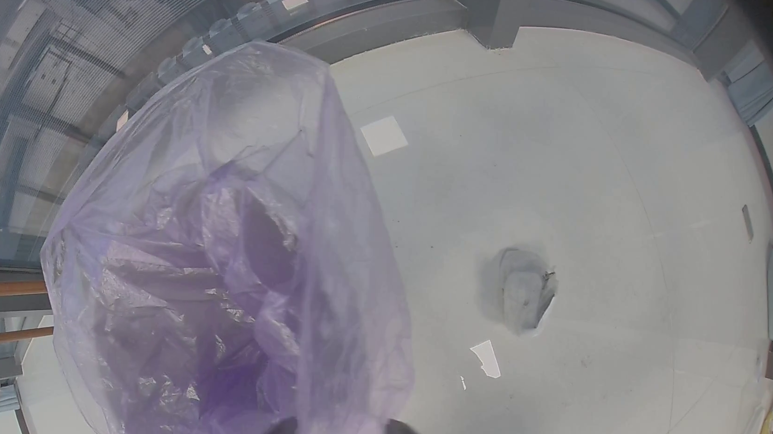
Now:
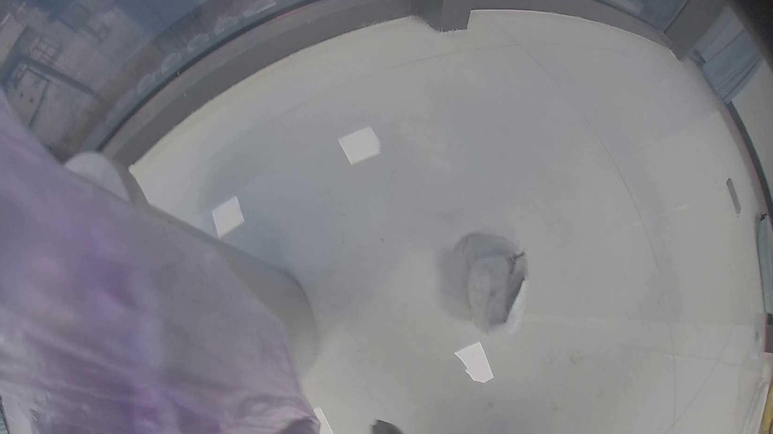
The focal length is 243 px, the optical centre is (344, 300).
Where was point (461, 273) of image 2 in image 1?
[495, 281]
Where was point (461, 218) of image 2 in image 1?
[498, 232]
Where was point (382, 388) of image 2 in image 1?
[420, 377]
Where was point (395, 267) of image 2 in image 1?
[438, 272]
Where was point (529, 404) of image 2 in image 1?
[543, 400]
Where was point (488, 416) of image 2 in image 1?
[507, 407]
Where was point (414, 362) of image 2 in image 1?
[449, 356]
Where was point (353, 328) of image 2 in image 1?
[398, 323]
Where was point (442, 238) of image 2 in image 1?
[481, 249]
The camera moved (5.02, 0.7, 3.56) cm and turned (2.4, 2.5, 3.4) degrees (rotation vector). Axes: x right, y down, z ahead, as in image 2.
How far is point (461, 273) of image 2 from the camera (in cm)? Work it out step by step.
Match in image 1: (495, 281)
Lens distortion: too large to triangulate
Estimated depth: about 26.9 cm
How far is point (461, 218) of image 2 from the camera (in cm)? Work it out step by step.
Match in image 1: (498, 232)
Lens distortion: too large to triangulate
Estimated depth: about 27.3 cm
